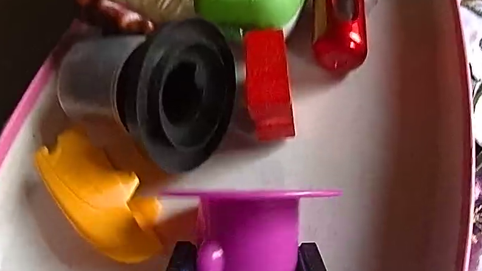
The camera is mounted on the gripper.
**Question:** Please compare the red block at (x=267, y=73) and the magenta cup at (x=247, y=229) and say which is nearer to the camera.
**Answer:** The closer one is the magenta cup.

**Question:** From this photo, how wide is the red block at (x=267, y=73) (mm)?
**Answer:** Just about 15 mm.

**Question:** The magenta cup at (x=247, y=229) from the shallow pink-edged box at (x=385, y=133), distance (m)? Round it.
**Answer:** About 0.08 m.

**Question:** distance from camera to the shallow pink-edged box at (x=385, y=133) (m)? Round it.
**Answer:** Depth: 0.15 m.

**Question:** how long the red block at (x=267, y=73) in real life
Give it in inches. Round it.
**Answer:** That's around 2 in.

